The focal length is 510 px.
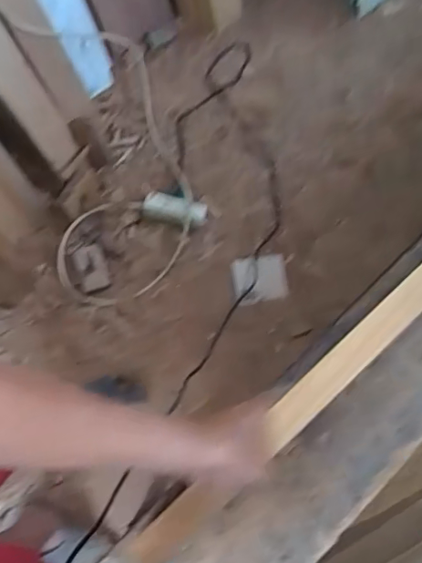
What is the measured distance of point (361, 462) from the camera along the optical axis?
0.628 metres

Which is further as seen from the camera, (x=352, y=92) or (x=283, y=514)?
(x=352, y=92)

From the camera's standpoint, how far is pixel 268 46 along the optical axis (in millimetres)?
1598

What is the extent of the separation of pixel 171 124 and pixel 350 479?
112.1 cm

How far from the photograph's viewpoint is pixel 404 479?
1057 millimetres

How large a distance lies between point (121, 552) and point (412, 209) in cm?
113.2

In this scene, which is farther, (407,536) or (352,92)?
(352,92)

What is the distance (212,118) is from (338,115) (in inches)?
14.75

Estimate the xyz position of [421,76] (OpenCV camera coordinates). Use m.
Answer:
(0.626, -0.611, 1.534)

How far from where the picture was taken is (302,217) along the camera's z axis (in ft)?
4.620

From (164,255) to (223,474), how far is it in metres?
0.925

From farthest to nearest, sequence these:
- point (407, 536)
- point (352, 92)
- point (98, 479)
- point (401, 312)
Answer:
point (352, 92)
point (98, 479)
point (407, 536)
point (401, 312)

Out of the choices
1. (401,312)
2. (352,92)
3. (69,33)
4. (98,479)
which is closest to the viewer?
(401,312)

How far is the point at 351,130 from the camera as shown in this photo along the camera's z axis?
1.502 meters

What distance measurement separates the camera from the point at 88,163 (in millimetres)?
1380

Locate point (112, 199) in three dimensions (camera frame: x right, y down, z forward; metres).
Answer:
(-0.258, -0.213, 1.362)

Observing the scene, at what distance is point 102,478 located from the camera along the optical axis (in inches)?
46.64

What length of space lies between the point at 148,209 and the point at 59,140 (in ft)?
0.919

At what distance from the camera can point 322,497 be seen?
2.035 ft

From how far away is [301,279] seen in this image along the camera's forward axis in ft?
4.424

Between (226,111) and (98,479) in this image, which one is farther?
(226,111)

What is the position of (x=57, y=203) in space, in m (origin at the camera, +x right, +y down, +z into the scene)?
(-0.399, -0.203, 1.358)

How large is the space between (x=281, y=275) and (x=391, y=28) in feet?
2.856
